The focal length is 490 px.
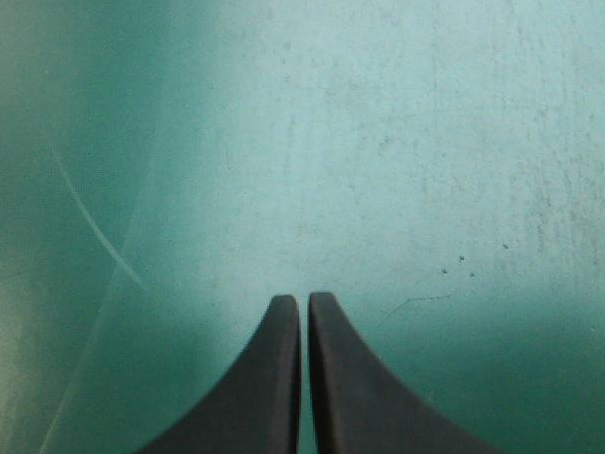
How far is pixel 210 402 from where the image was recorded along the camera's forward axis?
7.5 centimetres

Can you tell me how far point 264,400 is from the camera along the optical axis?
0.075m

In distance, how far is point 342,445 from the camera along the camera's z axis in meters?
0.063

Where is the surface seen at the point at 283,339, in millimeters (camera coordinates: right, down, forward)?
(-4, 21, 94)

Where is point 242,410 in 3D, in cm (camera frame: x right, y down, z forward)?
(-0.9, 2.6, 7.2)

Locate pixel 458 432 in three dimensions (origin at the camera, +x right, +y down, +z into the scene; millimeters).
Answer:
(20, 26, 66)

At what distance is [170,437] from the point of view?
66mm

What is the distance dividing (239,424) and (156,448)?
1.1cm

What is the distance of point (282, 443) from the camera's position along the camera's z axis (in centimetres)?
6.4

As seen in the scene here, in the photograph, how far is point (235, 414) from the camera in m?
0.072

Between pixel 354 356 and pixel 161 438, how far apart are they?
0.116 feet

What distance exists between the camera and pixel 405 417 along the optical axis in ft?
0.229

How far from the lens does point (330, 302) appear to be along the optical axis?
0.111 meters

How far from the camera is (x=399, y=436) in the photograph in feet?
0.212
